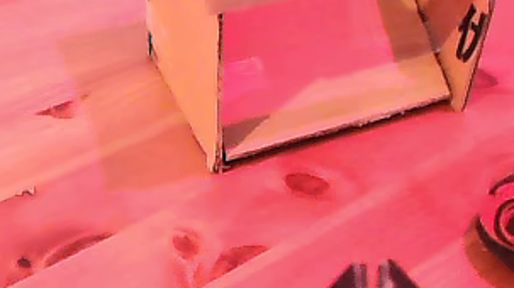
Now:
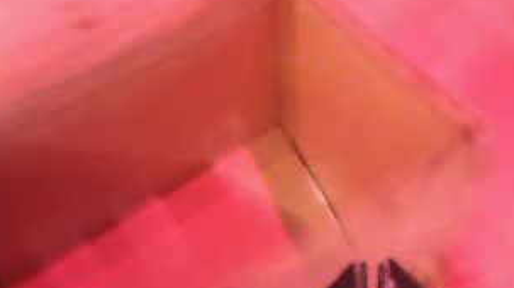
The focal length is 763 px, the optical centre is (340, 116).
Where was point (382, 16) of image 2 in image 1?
out of view
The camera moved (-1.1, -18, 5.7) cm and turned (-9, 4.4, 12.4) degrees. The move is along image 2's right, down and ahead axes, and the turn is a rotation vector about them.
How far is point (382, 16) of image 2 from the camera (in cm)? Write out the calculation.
Match in image 1: out of view, so can't triangulate
Estimated depth ~ 49.2 cm
